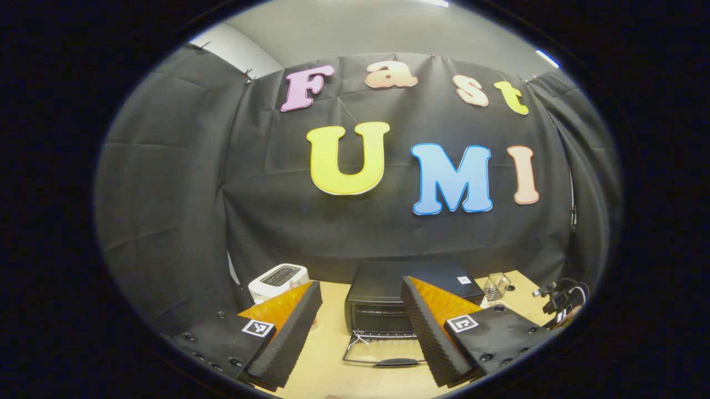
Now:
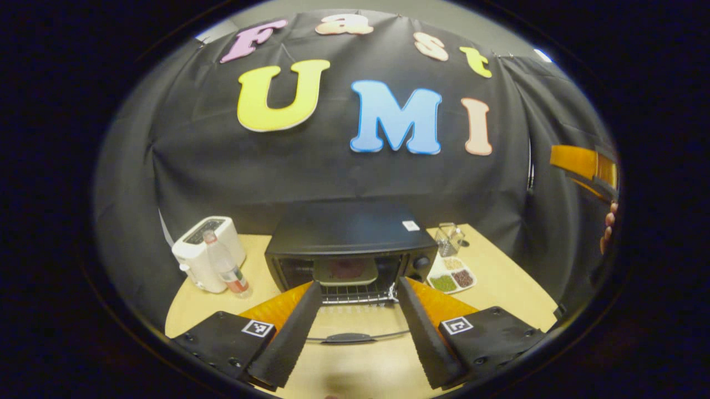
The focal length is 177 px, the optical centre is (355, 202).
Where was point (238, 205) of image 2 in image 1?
[312, 257]
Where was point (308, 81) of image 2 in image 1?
[373, 146]
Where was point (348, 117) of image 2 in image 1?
[410, 181]
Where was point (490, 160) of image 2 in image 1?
[537, 207]
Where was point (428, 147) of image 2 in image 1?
[481, 205]
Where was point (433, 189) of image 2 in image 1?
[486, 242]
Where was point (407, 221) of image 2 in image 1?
[461, 277]
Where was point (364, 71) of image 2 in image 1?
[419, 130]
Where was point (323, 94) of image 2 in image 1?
[387, 159]
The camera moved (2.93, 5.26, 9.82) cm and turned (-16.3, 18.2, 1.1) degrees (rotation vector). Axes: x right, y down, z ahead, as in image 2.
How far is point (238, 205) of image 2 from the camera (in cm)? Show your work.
In image 1: (312, 257)
Lens distortion: too large to triangulate
Depth by eye ≈ 60.3 cm
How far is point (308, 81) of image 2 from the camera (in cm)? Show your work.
In image 1: (373, 146)
Lens distortion: too large to triangulate
Depth by eye ≈ 47.8 cm
